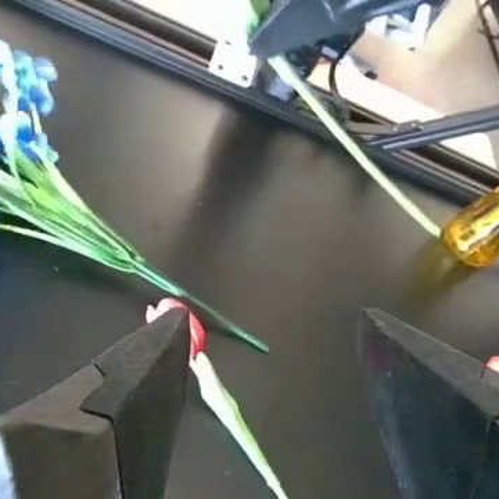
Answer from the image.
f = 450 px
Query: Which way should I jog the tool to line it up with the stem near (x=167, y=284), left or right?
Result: Left
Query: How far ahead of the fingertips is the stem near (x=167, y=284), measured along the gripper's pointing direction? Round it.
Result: 9 inches
